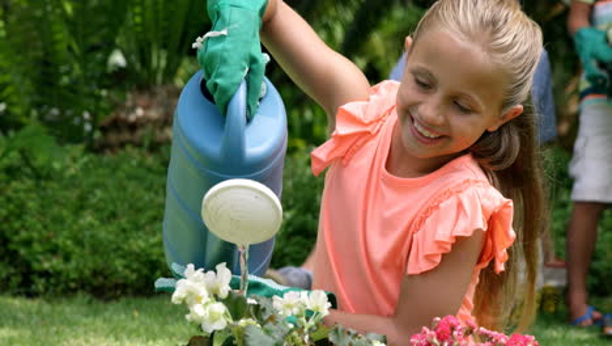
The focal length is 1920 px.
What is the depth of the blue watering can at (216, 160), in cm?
237.7
